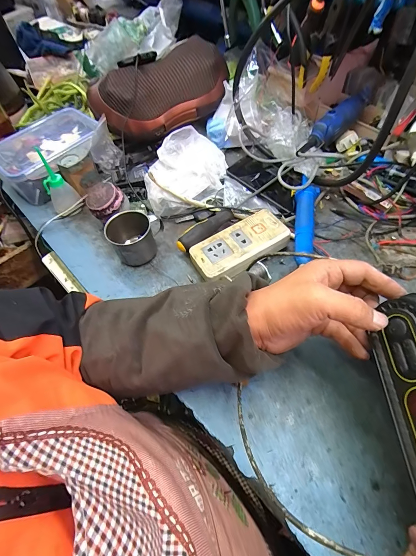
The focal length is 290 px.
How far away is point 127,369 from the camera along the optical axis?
0.306 m

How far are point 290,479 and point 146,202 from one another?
48.7 centimetres

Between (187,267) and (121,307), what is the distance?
6.31 inches

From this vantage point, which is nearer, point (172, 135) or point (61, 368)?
point (61, 368)

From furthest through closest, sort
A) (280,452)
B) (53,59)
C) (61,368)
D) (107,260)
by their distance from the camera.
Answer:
(53,59), (107,260), (280,452), (61,368)

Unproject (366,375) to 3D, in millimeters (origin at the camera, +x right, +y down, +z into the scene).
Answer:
(195, 120, 359)

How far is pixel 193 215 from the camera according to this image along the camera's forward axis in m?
0.529

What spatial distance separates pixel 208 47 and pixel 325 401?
66.5 cm

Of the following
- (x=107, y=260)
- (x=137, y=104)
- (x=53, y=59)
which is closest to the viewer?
(x=107, y=260)

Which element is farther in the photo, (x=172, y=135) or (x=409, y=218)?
(x=172, y=135)

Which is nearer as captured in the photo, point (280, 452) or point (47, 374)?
point (47, 374)

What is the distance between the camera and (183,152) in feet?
1.770

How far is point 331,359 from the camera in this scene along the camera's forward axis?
1.225ft

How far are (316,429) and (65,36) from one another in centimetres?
111.1

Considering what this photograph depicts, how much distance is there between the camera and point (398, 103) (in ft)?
1.132

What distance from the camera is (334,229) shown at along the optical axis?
504 mm

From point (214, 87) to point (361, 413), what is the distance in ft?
2.017

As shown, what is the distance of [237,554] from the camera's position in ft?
0.923

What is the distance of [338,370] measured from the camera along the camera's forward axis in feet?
1.200

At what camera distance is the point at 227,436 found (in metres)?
0.331

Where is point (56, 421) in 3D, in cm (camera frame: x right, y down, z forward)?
(-11.0, 10.4, 21.1)

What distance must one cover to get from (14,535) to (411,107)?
70.7 cm

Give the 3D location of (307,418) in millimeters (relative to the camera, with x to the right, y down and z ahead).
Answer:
(115, 163, 338)
